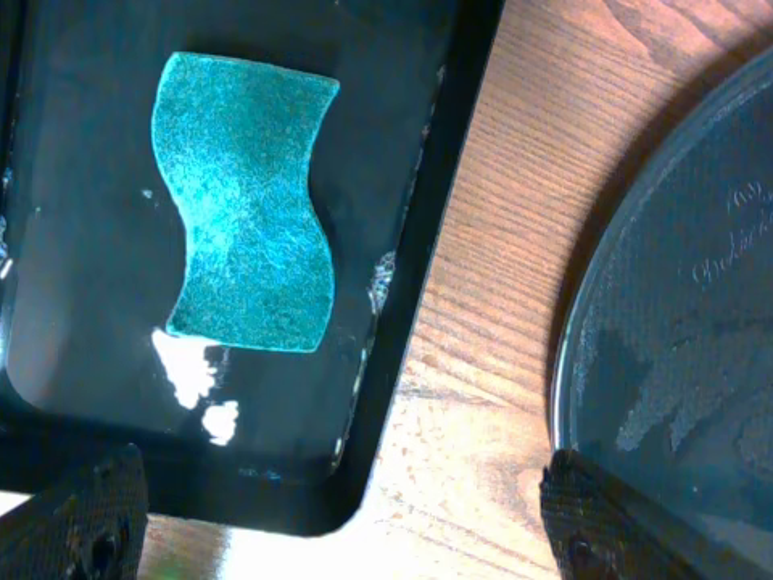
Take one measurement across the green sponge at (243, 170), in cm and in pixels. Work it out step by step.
True span ≈ 11.5 cm
Edge pixels: (240, 347), (245, 62)
Span in pixels = √((245 - 240)² + (347 - 62)²) = 285 px
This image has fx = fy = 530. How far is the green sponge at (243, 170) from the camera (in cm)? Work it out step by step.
Depth = focal length × true span / span in pixels = 530 × 11.5 / 285 = 21.4 cm
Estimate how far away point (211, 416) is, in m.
0.26
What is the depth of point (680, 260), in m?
0.26
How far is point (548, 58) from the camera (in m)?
0.24
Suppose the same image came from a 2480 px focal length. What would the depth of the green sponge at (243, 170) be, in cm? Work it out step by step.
Depth = focal length × true span / span in pixels = 2480 × 11.5 / 285 = 100.1 cm
